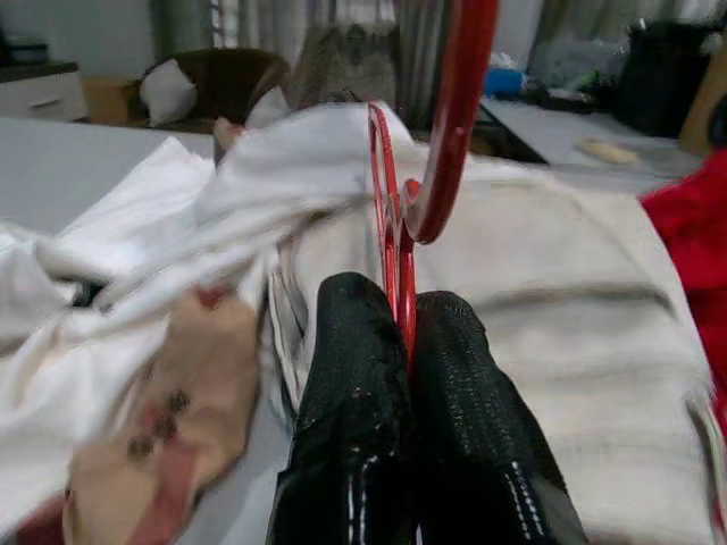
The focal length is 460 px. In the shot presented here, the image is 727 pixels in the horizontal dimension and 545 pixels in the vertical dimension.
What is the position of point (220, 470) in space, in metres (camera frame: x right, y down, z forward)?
(-0.062, 0.088, 0.200)

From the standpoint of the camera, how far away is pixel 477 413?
0.199 ft

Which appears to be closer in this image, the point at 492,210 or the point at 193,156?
the point at 492,210

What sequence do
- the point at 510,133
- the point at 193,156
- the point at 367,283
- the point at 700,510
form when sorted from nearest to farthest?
the point at 367,283, the point at 700,510, the point at 193,156, the point at 510,133

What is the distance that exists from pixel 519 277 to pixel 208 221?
0.637ft

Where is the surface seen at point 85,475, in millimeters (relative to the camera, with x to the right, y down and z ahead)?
(-114, 85, 189)

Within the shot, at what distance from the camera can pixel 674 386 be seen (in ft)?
0.61

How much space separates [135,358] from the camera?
0.23 meters

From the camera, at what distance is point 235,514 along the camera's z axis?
0.20 meters

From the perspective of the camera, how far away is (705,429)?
17.4 cm

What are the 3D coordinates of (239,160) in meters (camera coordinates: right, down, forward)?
(-0.086, -0.073, 0.318)

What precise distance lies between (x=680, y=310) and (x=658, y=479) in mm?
84

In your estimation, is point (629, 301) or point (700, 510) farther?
point (629, 301)

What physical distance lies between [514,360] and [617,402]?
43mm

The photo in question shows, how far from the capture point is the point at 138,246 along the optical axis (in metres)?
0.34

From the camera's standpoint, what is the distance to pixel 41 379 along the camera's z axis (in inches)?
8.69

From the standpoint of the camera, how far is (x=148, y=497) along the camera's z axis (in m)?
0.18

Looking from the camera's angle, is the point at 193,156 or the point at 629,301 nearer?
the point at 629,301

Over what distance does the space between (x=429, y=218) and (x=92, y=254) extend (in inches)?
11.58

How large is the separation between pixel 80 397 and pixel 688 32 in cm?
119.5

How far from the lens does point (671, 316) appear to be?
209 millimetres

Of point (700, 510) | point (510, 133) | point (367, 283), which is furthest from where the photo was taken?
point (510, 133)

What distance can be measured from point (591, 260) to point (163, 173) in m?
0.47
